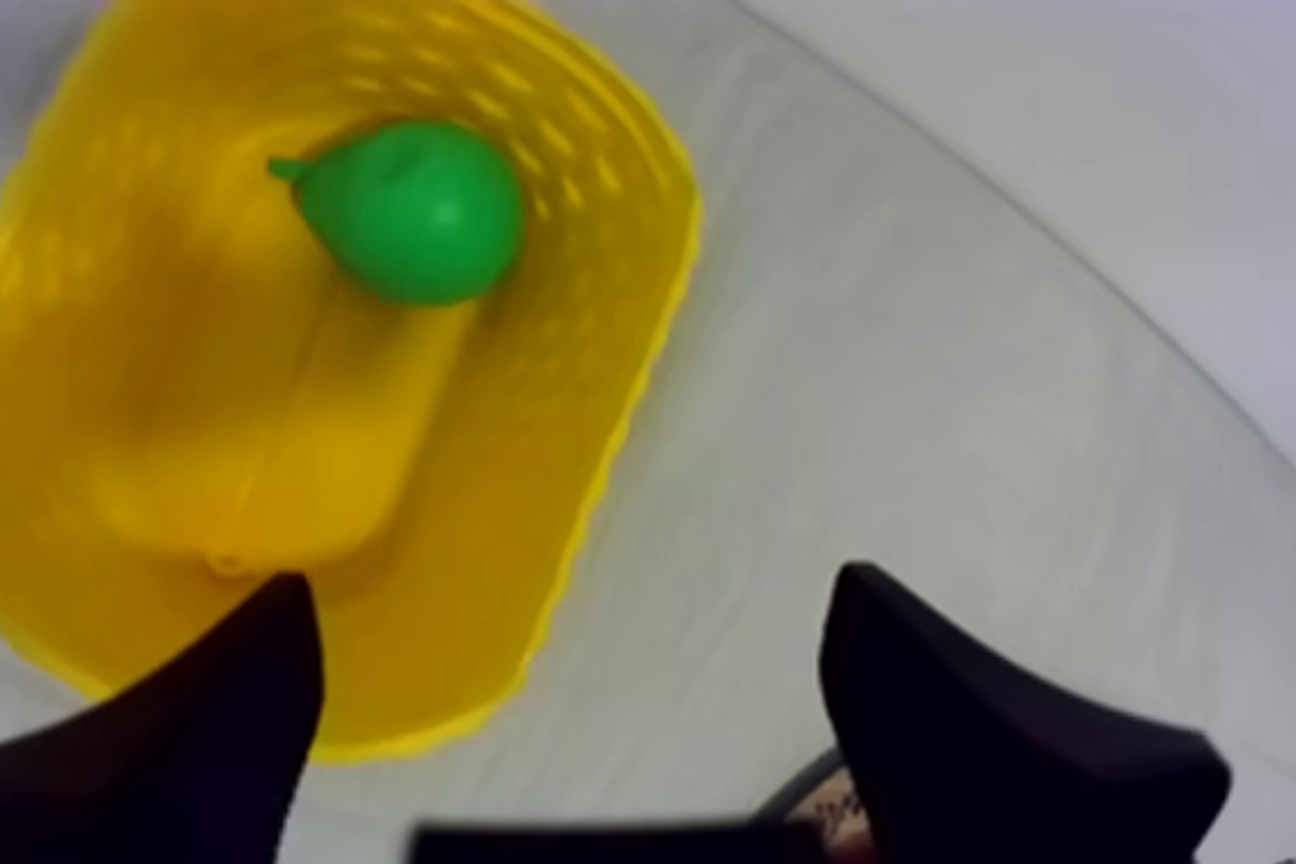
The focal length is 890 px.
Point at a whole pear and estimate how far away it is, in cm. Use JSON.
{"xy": [407, 214], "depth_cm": 26.7}
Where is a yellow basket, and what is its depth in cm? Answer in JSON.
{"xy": [47, 391], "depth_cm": 25.0}
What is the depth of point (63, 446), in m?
0.262
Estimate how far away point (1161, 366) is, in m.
0.455
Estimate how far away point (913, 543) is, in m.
0.406
